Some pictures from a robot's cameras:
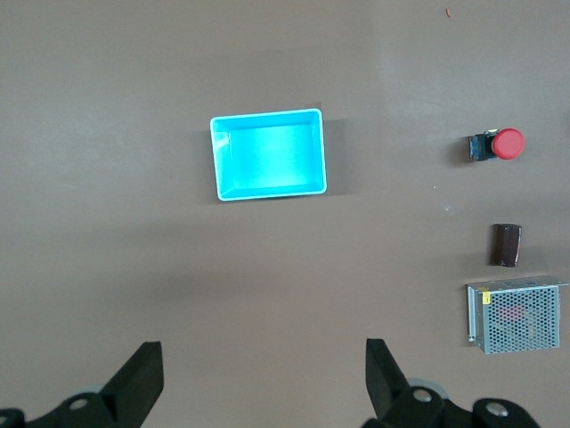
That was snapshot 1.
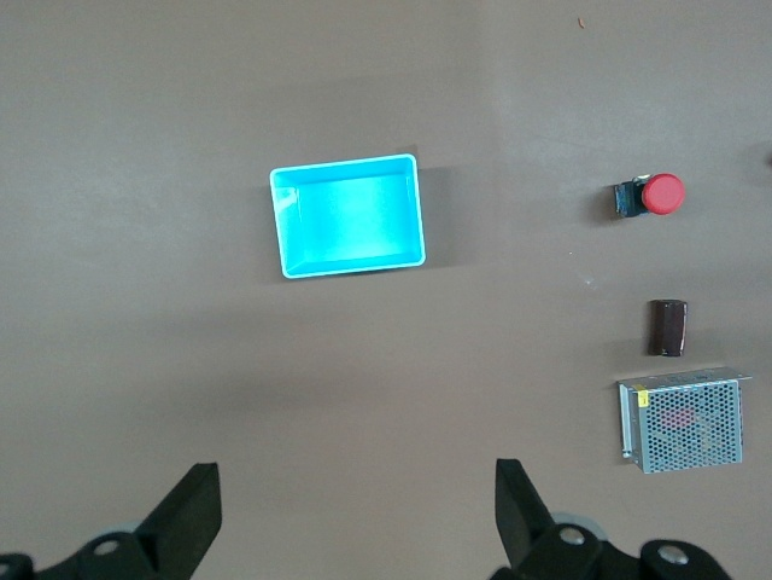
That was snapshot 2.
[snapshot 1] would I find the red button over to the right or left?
right
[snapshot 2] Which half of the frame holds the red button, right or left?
right
